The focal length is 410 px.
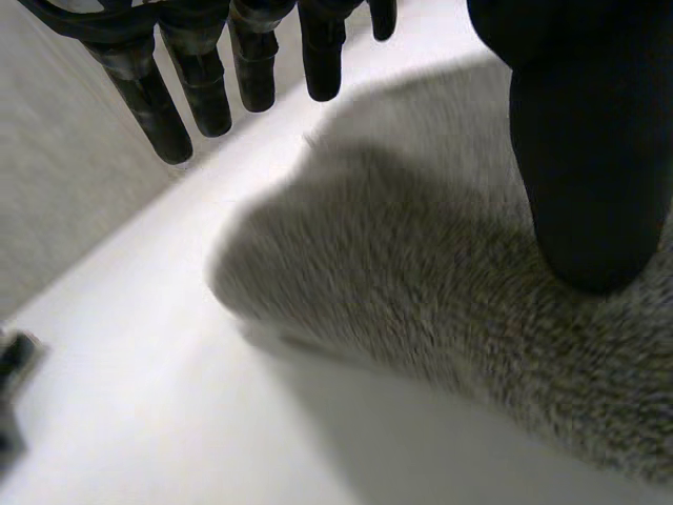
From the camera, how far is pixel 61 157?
537mm

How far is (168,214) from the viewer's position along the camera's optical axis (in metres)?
0.505

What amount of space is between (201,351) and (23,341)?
0.214 metres

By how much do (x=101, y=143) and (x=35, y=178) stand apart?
9.2 centimetres

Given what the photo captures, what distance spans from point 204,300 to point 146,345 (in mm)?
49

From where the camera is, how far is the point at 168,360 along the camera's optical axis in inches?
10.08

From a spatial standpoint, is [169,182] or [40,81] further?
[169,182]

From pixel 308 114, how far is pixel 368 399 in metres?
0.416

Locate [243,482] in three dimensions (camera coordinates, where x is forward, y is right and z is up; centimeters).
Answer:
(16.5, -3.8, -9.1)

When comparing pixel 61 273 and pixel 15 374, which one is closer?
pixel 15 374

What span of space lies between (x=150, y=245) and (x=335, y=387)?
0.343 m

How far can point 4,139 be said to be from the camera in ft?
1.646

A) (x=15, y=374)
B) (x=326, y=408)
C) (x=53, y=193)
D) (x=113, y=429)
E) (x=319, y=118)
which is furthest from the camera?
(x=53, y=193)

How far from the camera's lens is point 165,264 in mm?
377

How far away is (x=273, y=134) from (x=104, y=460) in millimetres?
407

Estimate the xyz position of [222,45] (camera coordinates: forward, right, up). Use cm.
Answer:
(60.9, -17.1, 31.3)

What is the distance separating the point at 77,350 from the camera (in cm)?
33.8

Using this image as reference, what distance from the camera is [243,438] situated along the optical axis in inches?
7.13

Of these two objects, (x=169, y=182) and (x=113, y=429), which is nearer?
(x=113, y=429)

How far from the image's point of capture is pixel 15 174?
515 millimetres

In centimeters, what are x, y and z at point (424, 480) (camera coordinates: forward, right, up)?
(13.4, 2.8, -7.3)

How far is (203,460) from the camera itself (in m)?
0.183

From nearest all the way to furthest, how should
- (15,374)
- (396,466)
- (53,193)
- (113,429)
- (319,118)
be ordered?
(396,466), (113,429), (15,374), (319,118), (53,193)
